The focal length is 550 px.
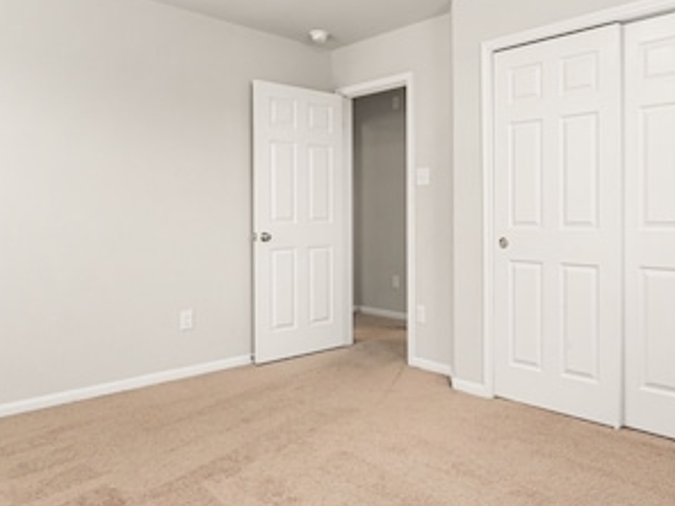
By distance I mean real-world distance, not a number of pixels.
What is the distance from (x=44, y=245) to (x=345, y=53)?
8.41 feet

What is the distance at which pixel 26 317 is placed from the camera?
349 centimetres

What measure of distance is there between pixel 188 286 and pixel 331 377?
1.18 metres

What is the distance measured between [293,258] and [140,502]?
7.49ft

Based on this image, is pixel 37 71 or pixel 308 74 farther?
pixel 308 74

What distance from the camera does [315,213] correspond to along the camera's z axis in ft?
14.7

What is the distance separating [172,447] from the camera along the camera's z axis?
2.86 metres

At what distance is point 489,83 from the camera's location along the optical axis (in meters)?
3.18

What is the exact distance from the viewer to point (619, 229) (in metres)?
2.64

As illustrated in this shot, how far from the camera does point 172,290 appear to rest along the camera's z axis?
13.1 feet

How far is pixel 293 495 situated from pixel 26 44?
2.86 meters

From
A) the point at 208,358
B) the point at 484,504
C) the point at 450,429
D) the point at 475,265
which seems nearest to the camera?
the point at 484,504

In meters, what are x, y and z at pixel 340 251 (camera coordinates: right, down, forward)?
(0.08, -0.03, 4.64)

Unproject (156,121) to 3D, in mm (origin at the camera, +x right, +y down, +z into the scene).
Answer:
(-1144, -885, 3859)

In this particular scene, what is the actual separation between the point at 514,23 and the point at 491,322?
1779 millimetres

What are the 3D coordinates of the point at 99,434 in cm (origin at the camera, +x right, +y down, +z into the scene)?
(-115, 89, 309)

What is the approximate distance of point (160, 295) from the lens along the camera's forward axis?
13.0 ft

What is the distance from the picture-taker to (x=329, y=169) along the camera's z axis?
178 inches

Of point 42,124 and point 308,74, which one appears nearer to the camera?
point 42,124

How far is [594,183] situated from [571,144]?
252 millimetres

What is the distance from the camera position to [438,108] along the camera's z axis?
12.2 ft

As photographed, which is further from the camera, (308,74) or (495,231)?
(308,74)

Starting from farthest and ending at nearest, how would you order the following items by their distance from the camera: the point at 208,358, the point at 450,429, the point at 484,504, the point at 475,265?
1. the point at 208,358
2. the point at 475,265
3. the point at 450,429
4. the point at 484,504
